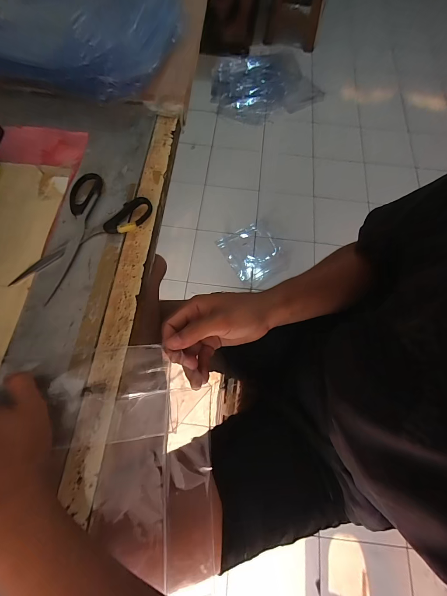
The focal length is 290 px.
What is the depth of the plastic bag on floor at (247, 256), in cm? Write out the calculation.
Edge pixels: (224, 233), (260, 286)
Physical size across the line of sight ≈ 31.7 cm
Size in the image = √((260 − 224)² + (286 − 233)²) = 64 px
Distance = focal length × physical size ÷ size in the image = 290 × 31.7 ÷ 64 = 143.6 cm
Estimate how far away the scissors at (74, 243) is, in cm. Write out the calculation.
Edge pixels: (87, 173), (14, 285)
Physical size across the line of sight ≈ 17.2 cm
Size in the image = √((87 − 14)² + (285 − 173)²) = 134 px
Distance = focal length × physical size ÷ size in the image = 290 × 17.2 ÷ 134 = 37.2 cm
